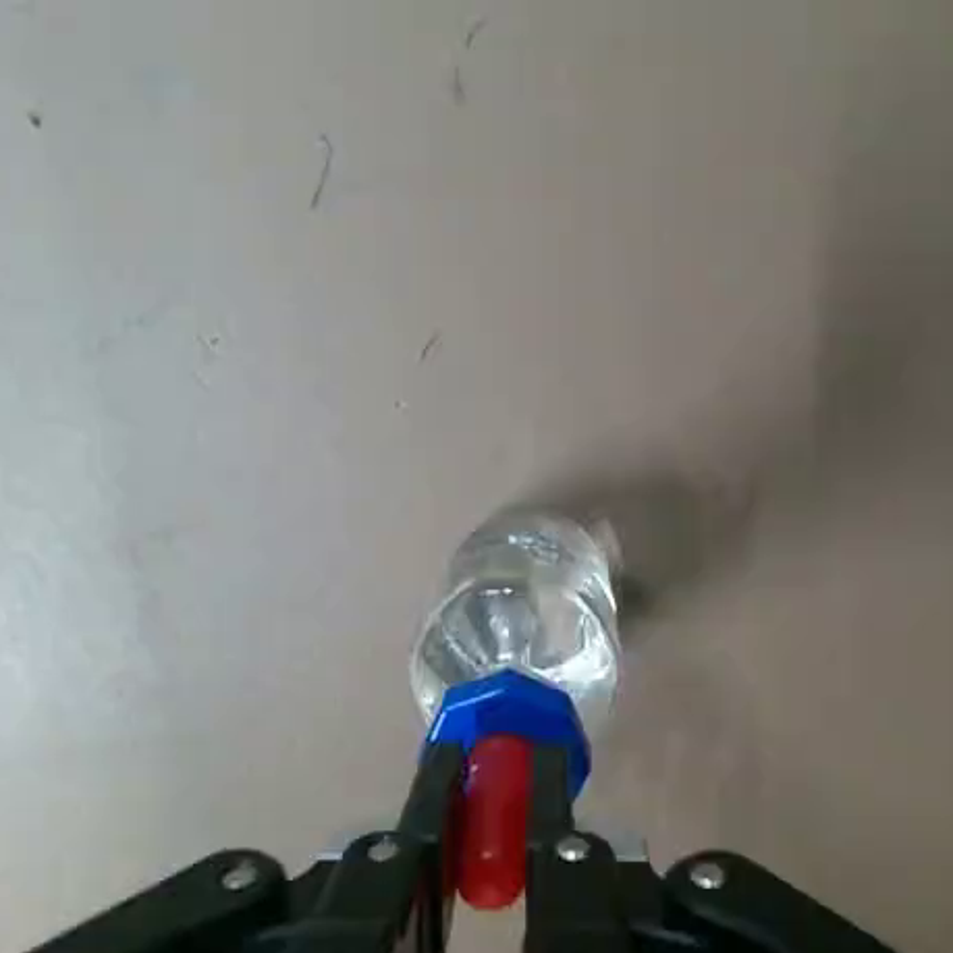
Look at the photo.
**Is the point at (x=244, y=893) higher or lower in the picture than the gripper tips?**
Lower

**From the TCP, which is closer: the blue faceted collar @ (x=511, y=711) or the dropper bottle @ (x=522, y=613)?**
The blue faceted collar

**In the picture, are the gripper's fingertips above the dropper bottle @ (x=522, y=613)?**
No

